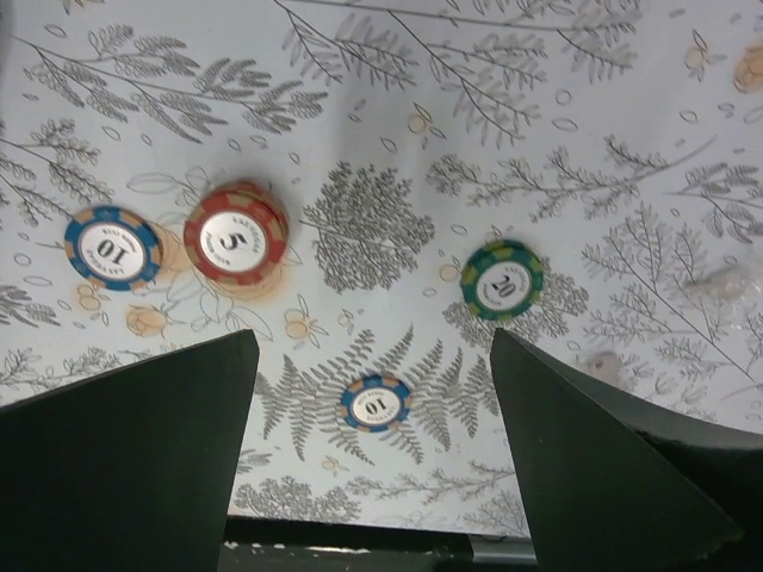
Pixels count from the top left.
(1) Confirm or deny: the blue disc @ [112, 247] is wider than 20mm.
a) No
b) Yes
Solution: b) Yes
